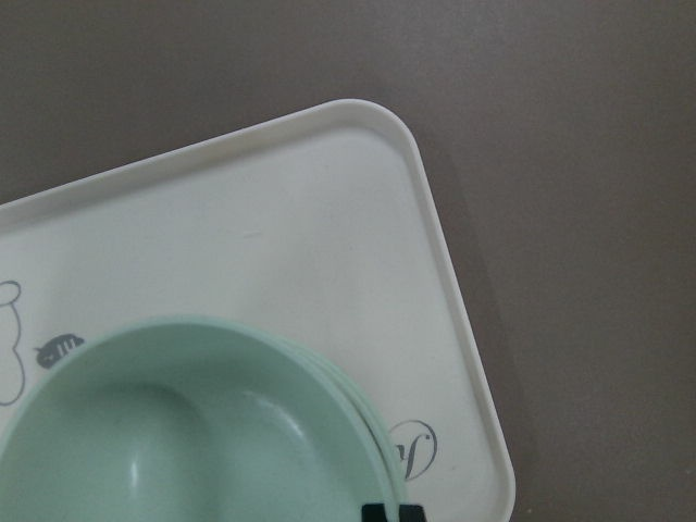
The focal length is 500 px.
[request] Please tell me the depth of the bowl at (184, 435) as seen from the camera.
A. 10.3 centimeters
B. 21.4 centimeters
[reply] B
[request] Given 35 centimeters, is pixel (485, 325) nearer the camera than that?
A. No
B. Yes
[reply] B
[request] Could you check if pixel (367, 311) is closer to the camera than 10 centimeters?
A. No
B. Yes
[reply] A
[request] Has pixel (603, 283) got more than 60 centimeters of space between it and the camera?
A. No
B. Yes
[reply] A
